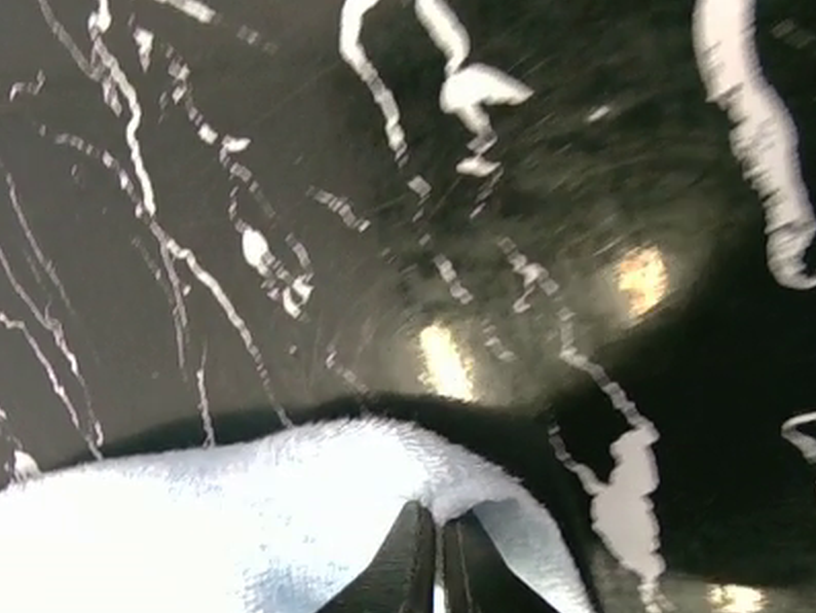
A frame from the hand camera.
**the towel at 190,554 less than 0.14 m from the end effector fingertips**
yes

